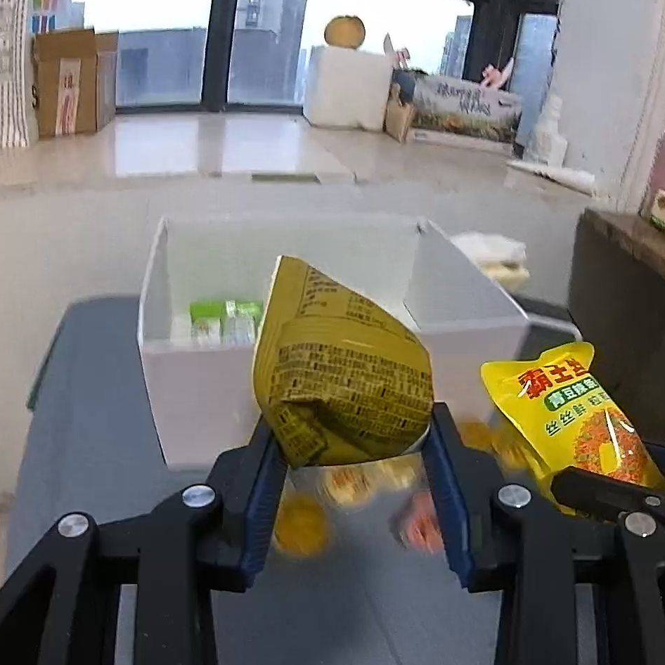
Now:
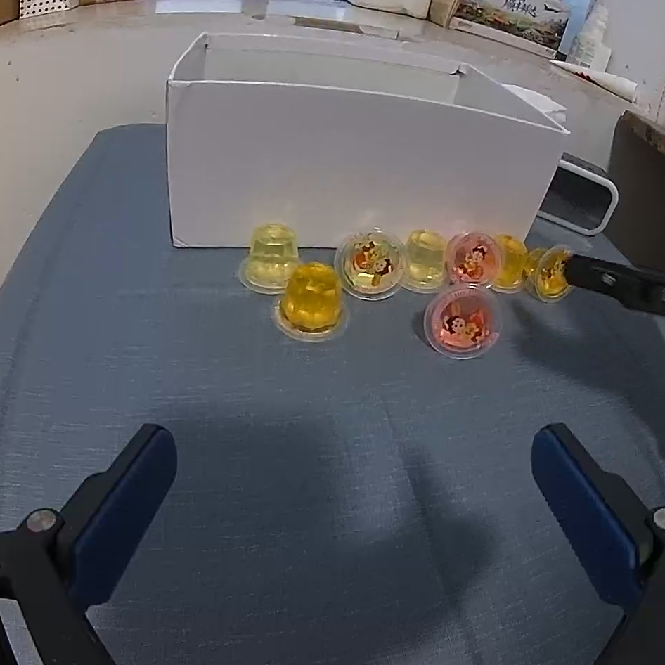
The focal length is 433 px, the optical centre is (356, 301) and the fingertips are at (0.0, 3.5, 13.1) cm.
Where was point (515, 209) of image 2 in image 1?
[479, 397]
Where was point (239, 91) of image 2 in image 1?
[208, 357]
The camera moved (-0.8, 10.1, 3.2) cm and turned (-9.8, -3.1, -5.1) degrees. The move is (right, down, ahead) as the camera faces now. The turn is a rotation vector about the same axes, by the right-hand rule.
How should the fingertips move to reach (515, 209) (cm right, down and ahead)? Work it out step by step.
Match in image 1: (479, 397)
Lens distortion: too large to triangulate
Depth by eye ≈ 32.4 cm
Right of the camera ≈ 12.7 cm
Down from the camera ≈ -7.4 cm
From the fingertips = (right, down, depth) - fingertips = (12.7, -7.4, 32.4) - (0.0, 3.5, 13.1) = (12.7, -10.9, 19.3) cm
Between the fingers? no
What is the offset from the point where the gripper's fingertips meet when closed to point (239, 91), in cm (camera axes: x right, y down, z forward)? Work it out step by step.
Match in image 1: (208, 357)
Lens distortion: too large to triangulate
Depth by eye ≈ 21.9 cm
Right of the camera ≈ -6.7 cm
Down from the camera ≈ -11.9 cm
From the fingertips = (right, down, depth) - fingertips = (-6.7, -11.9, 21.9) - (0.0, 3.5, 13.1) = (-6.7, -15.4, 8.8) cm
Between the fingers? no
